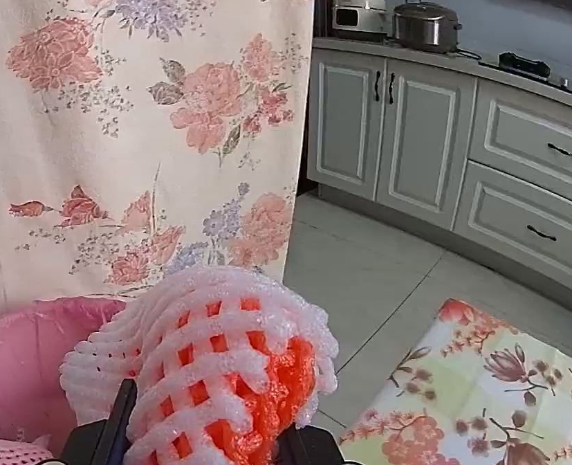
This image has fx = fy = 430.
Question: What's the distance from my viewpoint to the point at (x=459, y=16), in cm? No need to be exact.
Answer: 180 centimeters

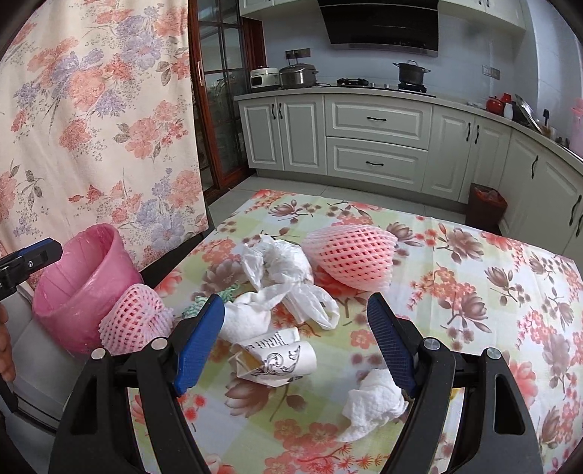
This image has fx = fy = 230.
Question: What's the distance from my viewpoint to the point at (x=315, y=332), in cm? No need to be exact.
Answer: 24 centimeters

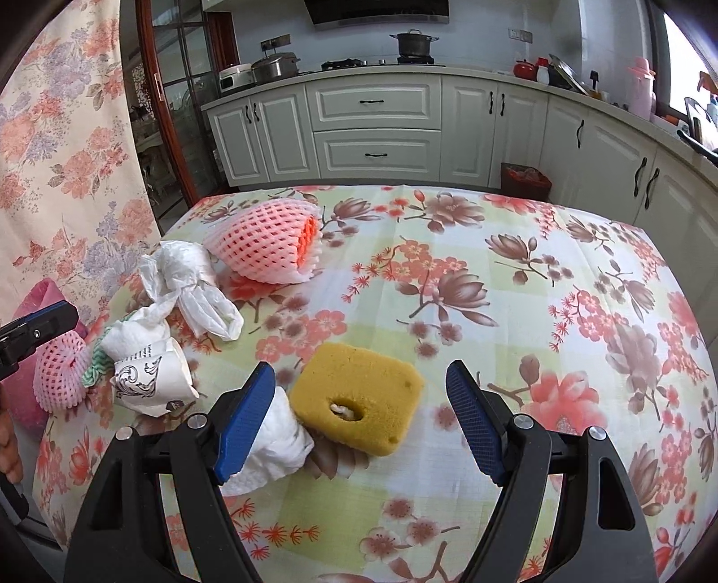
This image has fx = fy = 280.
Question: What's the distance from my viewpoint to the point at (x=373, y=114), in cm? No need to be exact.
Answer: 128 centimeters

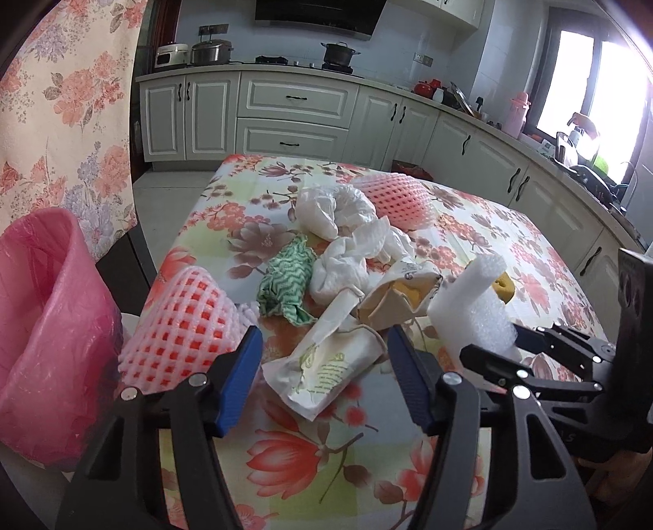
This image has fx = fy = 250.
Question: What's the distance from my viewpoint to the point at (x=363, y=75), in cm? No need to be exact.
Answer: 158 centimeters

